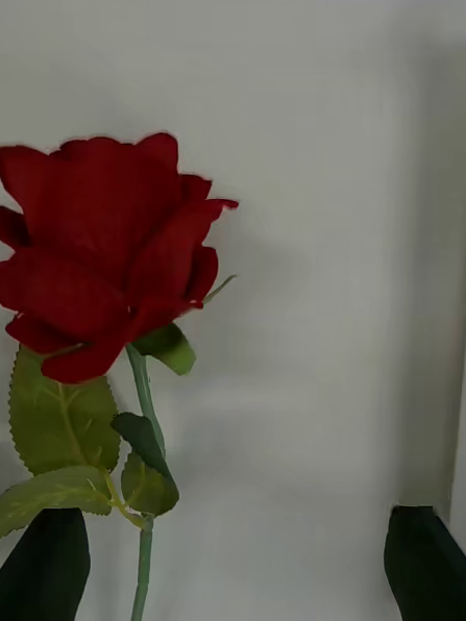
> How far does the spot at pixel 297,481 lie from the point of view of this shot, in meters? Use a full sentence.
Seen from the camera, the spot at pixel 297,481 lies at a depth of 0.210 m.
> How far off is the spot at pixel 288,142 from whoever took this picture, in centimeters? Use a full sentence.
The estimated depth of the spot at pixel 288,142 from the camera is 18.0 cm.
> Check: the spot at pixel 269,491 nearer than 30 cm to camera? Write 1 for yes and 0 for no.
1
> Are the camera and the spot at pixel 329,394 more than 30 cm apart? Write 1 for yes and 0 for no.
0
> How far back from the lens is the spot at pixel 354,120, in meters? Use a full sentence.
The depth of the spot at pixel 354,120 is 0.181 m.
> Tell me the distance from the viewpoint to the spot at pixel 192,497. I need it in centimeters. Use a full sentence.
The range from the camera to the spot at pixel 192,497 is 20.5 cm.
